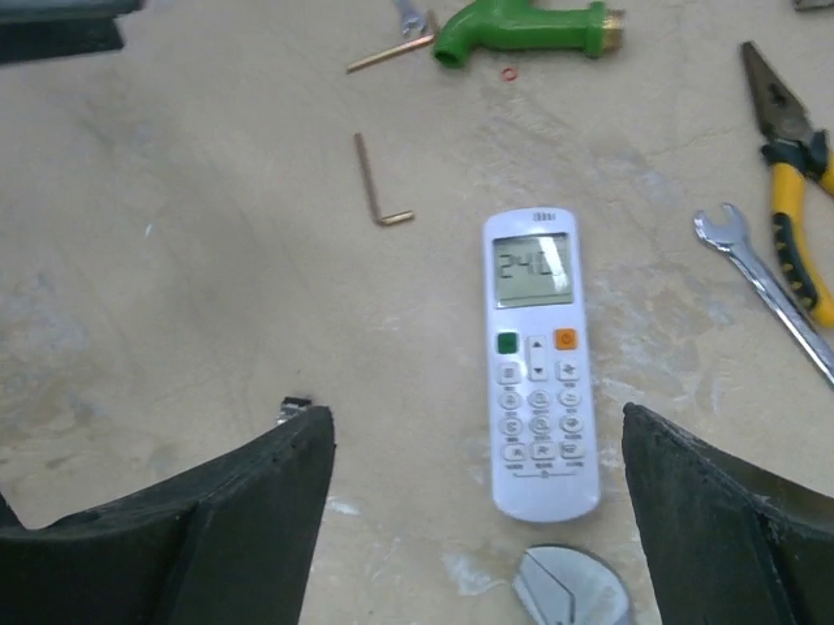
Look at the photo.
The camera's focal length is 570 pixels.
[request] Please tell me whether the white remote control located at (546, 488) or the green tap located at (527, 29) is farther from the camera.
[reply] The green tap
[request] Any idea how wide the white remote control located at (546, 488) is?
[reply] 44 millimetres
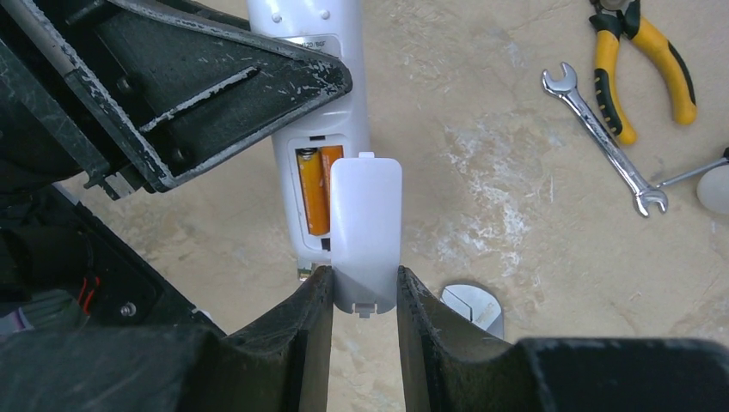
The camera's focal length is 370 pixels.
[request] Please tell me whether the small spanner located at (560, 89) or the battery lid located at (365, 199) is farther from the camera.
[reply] The small spanner
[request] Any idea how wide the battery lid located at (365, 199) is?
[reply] 27 millimetres
